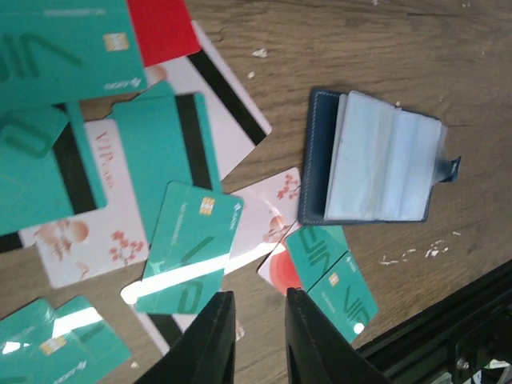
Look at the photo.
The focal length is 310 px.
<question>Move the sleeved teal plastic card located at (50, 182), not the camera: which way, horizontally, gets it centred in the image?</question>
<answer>right</answer>
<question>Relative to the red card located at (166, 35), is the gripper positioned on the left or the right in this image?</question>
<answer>right</answer>
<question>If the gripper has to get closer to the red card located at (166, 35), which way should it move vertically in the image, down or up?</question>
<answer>up</answer>
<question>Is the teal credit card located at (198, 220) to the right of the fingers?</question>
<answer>No</answer>
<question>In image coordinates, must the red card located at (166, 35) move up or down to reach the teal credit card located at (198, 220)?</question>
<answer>down</answer>
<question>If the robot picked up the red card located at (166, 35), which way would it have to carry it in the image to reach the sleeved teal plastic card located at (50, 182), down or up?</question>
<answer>down</answer>
